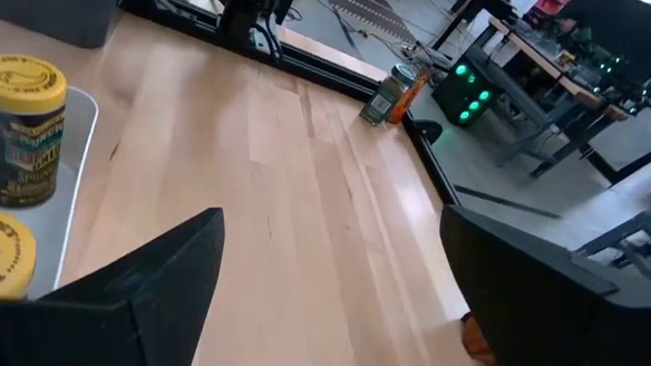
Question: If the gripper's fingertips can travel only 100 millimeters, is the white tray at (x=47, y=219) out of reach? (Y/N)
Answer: Y

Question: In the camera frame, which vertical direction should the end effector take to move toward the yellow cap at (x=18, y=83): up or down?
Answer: up

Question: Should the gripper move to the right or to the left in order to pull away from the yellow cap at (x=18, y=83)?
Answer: right

